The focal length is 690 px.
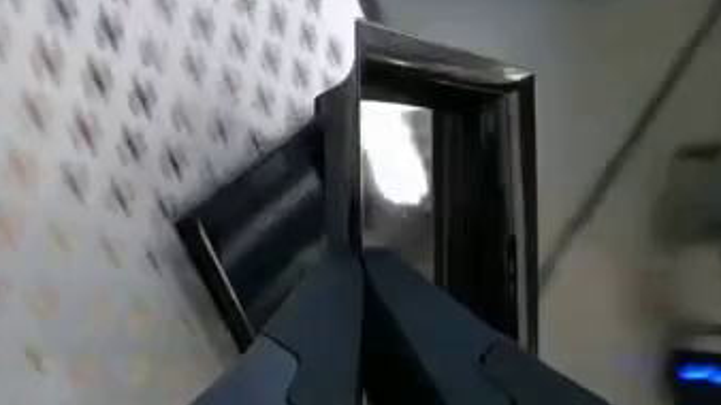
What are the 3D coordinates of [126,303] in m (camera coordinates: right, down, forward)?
(-0.049, 0.021, 0.143)

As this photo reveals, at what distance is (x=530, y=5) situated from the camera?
255.0 centimetres

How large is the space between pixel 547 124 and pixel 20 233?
8.649 ft

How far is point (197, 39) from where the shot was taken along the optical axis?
0.16m

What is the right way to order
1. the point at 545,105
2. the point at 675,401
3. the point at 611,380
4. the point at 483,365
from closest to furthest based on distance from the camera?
1. the point at 483,365
2. the point at 545,105
3. the point at 611,380
4. the point at 675,401

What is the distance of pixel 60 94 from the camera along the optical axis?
0.13 m

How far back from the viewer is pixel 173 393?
5.95 inches

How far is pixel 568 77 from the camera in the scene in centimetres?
278.6

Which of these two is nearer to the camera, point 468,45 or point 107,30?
point 107,30

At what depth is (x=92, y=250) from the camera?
13.7cm

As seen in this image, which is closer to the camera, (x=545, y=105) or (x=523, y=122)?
(x=523, y=122)

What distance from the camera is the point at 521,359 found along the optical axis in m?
0.07

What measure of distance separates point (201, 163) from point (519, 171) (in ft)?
0.23

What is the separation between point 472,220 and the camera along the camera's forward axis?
0.464ft

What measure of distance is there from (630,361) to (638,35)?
1.51 metres

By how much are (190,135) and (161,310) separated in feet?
0.13

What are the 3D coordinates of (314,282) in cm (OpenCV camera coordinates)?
(-0.6, 1.0, 9.1)

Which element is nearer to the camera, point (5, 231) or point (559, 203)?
point (5, 231)

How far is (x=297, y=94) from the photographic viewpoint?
18.4 centimetres

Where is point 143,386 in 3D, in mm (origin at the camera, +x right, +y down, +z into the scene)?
(-46, 39, 145)

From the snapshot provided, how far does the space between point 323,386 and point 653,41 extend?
12.615 ft

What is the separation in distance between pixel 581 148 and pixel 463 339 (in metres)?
2.92

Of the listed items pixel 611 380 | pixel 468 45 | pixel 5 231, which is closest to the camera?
pixel 5 231
